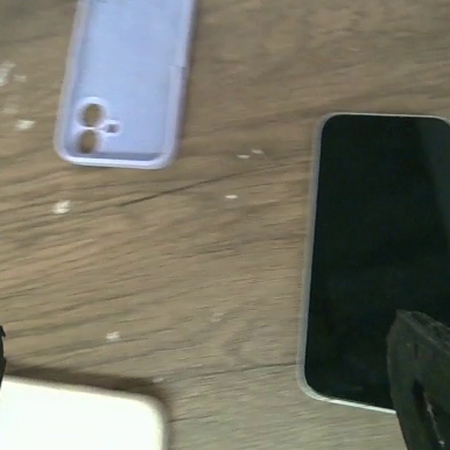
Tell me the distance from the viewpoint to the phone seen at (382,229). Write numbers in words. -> Twenty-three centimetres
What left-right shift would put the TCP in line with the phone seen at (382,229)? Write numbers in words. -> Right ten centimetres
